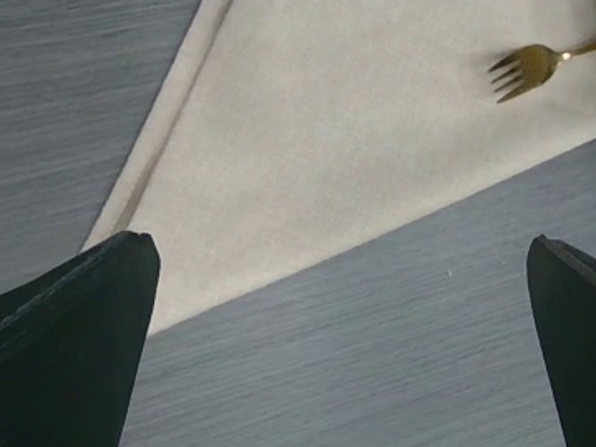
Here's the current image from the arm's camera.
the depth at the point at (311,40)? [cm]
Its depth is about 33.0 cm.
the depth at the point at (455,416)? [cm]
Its depth is about 39.9 cm.
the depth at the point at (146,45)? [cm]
Its depth is about 31.6 cm.
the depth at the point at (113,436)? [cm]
Its depth is about 13.0 cm.
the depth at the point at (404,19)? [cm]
Its depth is about 33.7 cm.
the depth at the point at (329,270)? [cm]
Its depth is about 36.1 cm.
